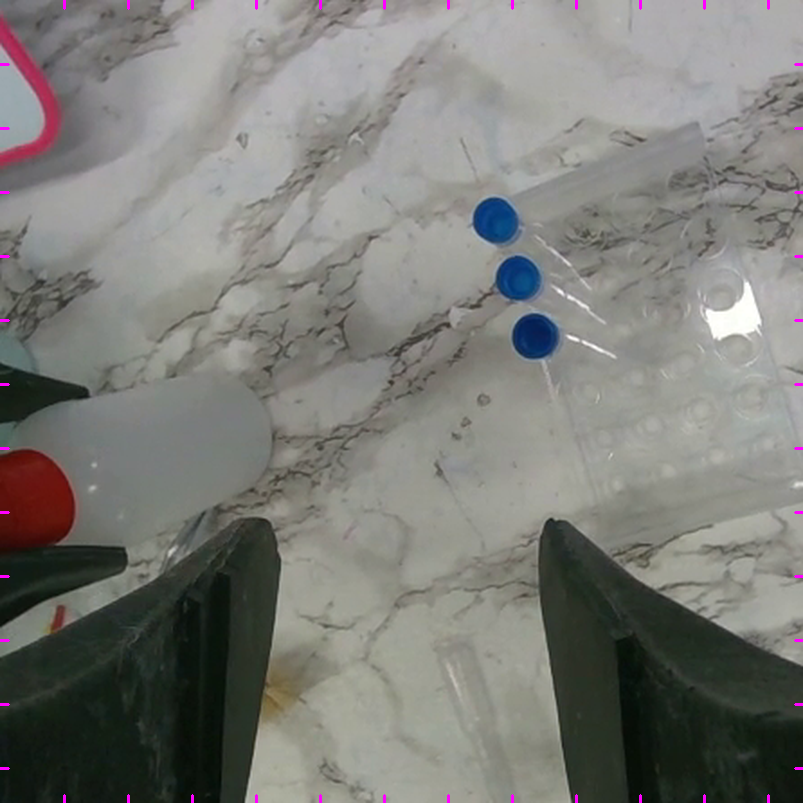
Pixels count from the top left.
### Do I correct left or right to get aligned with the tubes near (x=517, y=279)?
Right.

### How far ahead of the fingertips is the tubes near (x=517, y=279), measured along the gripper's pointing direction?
10.5 centimetres.

